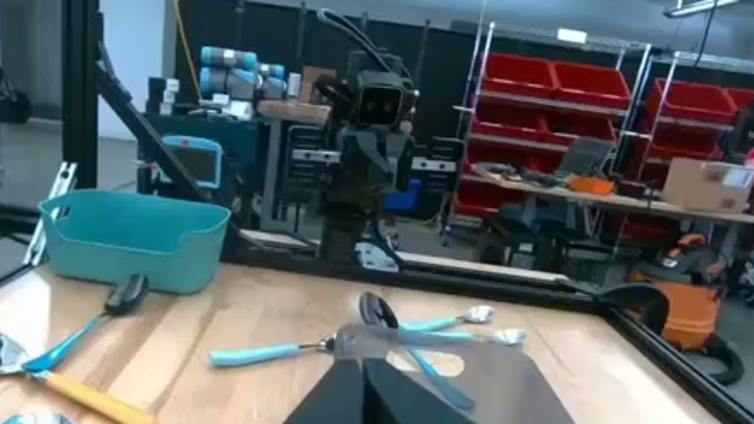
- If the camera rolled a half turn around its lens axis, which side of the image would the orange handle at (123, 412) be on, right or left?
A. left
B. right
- B
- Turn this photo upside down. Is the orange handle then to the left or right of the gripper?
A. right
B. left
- A
